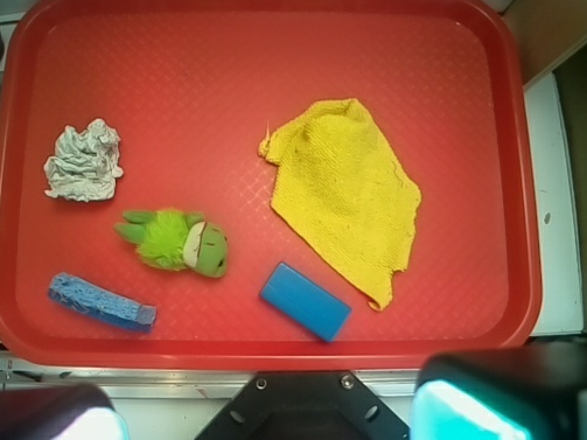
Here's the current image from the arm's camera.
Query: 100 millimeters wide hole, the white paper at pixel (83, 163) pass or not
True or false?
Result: true
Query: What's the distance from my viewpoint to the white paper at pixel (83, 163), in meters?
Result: 0.278
